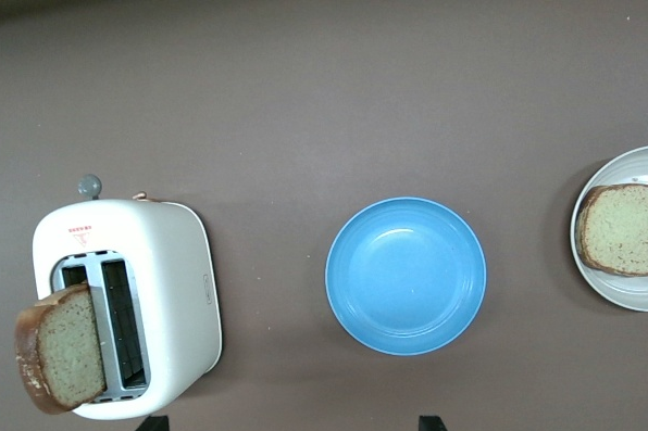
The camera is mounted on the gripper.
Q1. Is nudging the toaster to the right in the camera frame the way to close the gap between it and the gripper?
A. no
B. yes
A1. B

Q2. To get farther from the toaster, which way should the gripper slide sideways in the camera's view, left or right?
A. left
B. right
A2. B

